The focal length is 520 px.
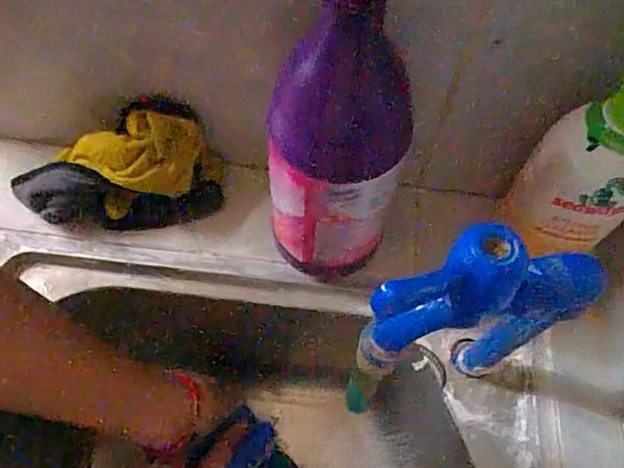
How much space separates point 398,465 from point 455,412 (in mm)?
185

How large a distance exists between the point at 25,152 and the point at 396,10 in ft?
1.259

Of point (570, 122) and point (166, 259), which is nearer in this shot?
point (570, 122)

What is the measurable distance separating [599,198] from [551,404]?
0.168 meters

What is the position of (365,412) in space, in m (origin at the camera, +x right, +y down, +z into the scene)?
(0.058, 0.193, 0.559)

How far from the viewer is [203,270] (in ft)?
1.410

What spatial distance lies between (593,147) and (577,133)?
14 mm

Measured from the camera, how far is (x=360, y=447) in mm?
555

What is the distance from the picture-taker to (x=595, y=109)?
278 mm

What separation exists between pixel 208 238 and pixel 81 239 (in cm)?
10.1

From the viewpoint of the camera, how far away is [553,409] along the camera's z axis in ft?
1.254

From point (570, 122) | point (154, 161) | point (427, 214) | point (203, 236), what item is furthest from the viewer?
point (203, 236)

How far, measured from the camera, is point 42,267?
427mm

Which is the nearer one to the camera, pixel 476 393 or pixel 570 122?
pixel 570 122

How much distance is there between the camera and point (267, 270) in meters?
0.425

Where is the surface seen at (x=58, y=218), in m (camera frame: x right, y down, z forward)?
(-0.202, -0.013, 0.426)

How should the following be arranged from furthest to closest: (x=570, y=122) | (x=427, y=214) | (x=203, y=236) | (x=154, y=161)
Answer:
(x=203, y=236) > (x=154, y=161) > (x=427, y=214) > (x=570, y=122)

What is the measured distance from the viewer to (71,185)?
0.407 metres

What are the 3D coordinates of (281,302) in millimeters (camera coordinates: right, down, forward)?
(-25, 57, 430)

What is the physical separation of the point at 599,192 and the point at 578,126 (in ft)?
0.152

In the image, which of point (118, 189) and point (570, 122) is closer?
point (570, 122)

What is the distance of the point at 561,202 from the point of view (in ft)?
1.052

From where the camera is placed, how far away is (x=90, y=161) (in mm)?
400
